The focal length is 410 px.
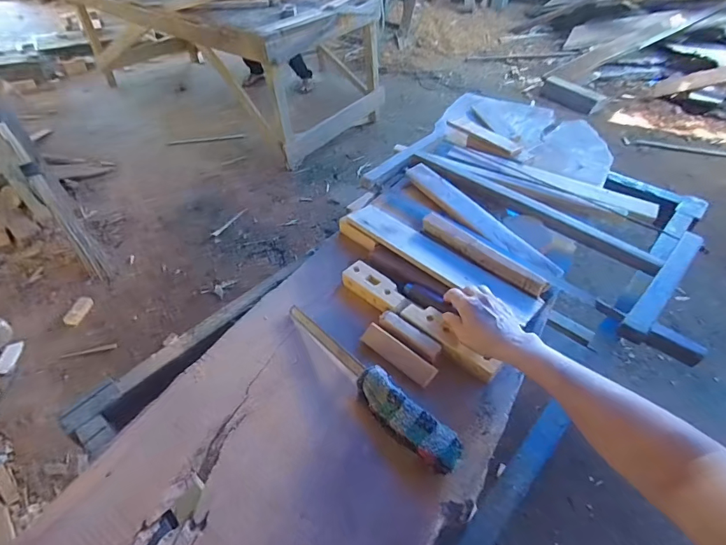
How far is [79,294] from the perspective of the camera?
163.6cm

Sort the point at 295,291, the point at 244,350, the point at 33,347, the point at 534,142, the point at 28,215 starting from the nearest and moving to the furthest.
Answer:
the point at 244,350 < the point at 295,291 < the point at 534,142 < the point at 33,347 < the point at 28,215

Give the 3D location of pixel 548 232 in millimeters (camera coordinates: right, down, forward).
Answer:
(354, -77, 777)

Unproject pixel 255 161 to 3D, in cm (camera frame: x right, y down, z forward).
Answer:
(-60.8, -63.0, 230.7)

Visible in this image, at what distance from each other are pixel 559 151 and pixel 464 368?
720mm

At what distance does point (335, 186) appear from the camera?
7.247 feet

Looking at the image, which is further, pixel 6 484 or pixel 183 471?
pixel 6 484

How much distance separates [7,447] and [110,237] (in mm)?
963

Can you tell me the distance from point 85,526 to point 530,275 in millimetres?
666

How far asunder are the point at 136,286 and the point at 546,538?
164.1 cm

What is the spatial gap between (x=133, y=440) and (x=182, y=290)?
1202mm

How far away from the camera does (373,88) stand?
2625mm

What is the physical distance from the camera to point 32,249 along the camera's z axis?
1824 millimetres

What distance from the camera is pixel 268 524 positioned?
46.3 centimetres

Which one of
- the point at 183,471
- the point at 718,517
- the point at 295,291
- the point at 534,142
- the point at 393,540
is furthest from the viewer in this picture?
the point at 534,142

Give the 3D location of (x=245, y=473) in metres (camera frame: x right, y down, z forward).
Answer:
(-0.144, 0.247, 0.499)

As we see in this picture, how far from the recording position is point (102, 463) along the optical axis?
50.1cm

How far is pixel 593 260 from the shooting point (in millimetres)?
747

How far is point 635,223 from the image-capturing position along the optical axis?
2.592 feet

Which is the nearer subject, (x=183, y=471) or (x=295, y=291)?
(x=183, y=471)

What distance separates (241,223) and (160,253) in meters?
0.380

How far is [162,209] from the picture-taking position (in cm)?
210.2

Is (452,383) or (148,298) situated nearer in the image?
(452,383)
